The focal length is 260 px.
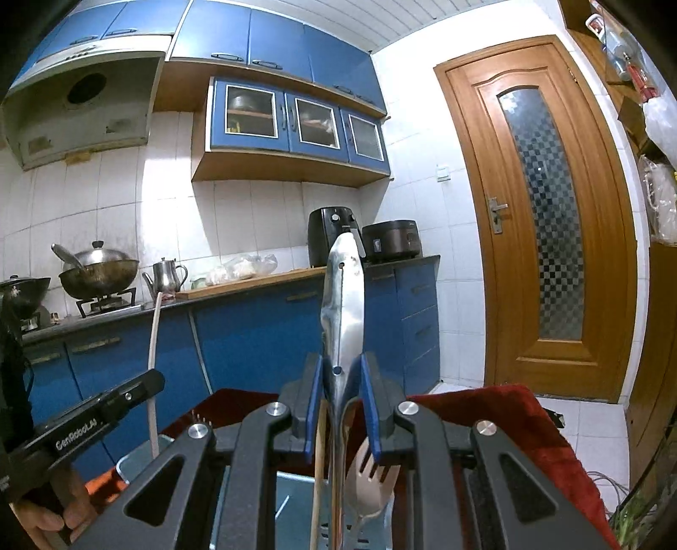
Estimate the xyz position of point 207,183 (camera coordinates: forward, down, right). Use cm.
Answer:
(105.3, -52.9, -63.0)

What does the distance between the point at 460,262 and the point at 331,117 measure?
104.0cm

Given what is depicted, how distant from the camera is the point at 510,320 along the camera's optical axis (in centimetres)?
111.4

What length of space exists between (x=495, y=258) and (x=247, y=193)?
1293 mm

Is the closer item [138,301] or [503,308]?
[138,301]

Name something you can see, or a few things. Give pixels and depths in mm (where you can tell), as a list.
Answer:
- wok (100, 273)
- wooden chopstick (318, 466)
- wooden door (542, 212): 900 mm
- beige fork (372, 474): 104 mm

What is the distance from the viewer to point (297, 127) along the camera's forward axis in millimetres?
1016

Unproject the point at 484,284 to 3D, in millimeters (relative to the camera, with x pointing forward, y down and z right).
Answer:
(1198, -49, 751)

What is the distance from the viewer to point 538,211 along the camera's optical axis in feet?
2.993

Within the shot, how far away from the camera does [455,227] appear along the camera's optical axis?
4.153 feet

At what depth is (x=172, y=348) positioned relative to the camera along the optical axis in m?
0.553

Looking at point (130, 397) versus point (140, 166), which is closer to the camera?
point (130, 397)

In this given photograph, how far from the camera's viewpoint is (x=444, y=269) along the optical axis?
136.2cm

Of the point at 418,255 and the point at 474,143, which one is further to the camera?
the point at 418,255

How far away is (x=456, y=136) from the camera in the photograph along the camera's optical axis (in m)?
1.114

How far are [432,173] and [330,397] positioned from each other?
4.845 feet

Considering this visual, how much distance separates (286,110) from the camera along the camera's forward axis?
970mm

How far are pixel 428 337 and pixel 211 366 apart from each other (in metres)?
1.118
